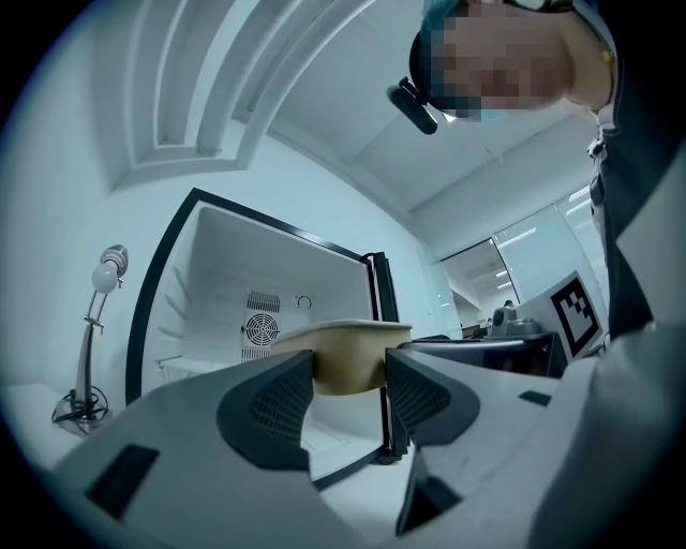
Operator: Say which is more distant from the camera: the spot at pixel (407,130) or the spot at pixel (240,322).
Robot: The spot at pixel (407,130).
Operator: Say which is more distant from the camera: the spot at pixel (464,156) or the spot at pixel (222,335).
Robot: The spot at pixel (464,156).
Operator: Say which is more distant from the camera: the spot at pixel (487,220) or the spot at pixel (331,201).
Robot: The spot at pixel (487,220).
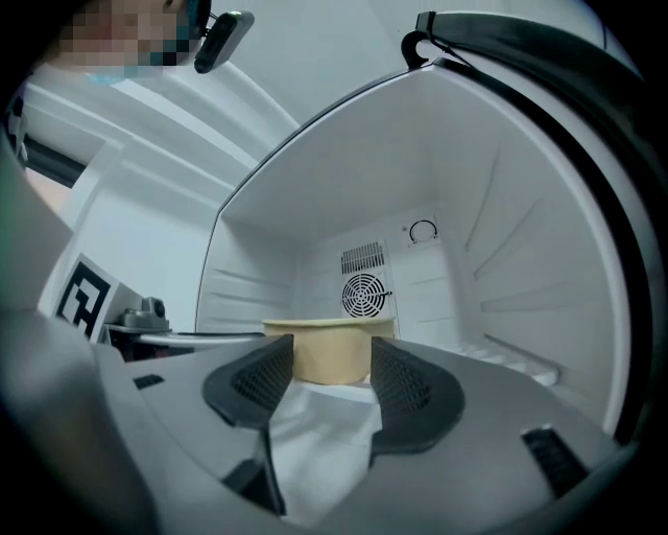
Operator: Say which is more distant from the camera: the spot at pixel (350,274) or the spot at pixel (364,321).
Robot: The spot at pixel (350,274).
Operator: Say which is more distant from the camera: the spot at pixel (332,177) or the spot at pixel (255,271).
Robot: The spot at pixel (255,271).
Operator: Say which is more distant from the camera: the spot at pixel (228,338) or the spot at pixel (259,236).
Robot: The spot at pixel (259,236).
